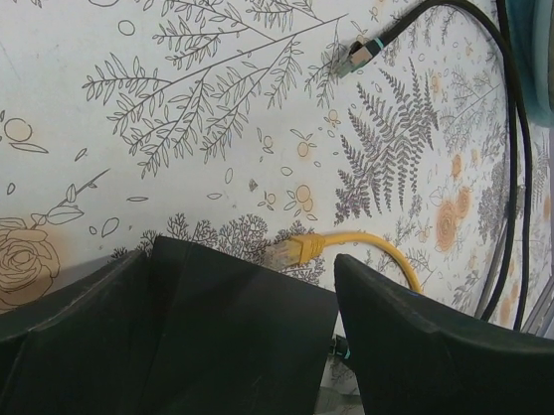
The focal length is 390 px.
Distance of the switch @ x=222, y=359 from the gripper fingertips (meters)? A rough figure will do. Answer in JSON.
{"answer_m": 0.04}

